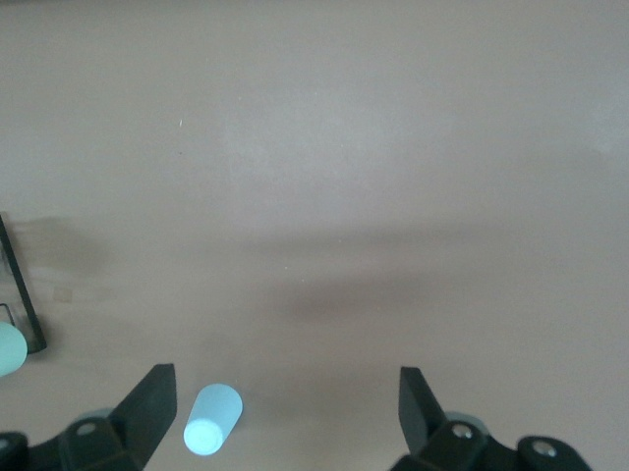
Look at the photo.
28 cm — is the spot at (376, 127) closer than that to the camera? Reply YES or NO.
NO
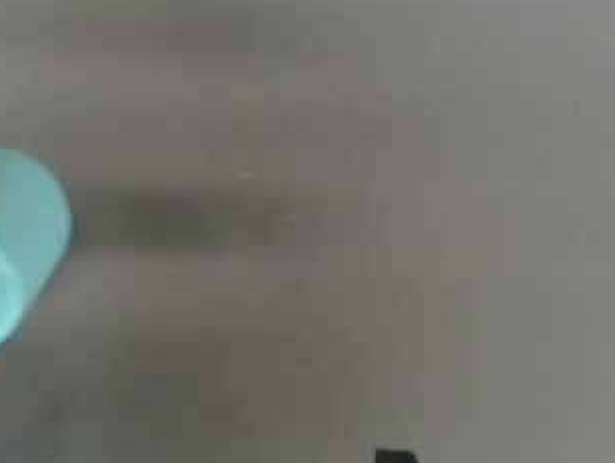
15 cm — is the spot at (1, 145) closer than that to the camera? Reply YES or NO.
NO
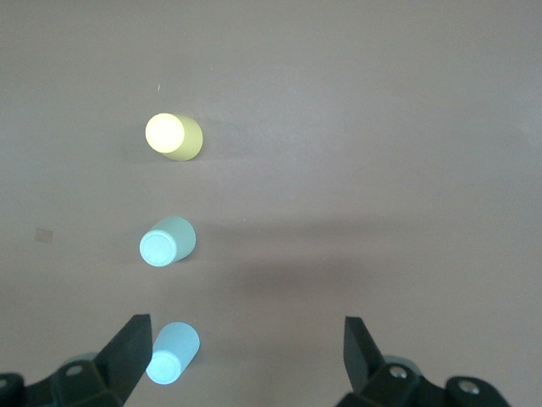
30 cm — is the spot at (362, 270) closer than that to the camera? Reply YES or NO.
NO
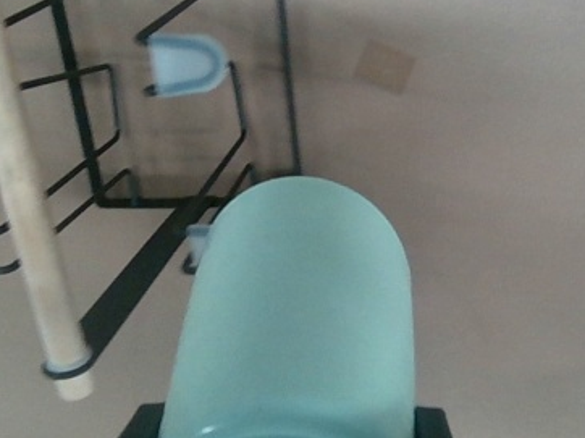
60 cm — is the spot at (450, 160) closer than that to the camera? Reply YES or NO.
YES
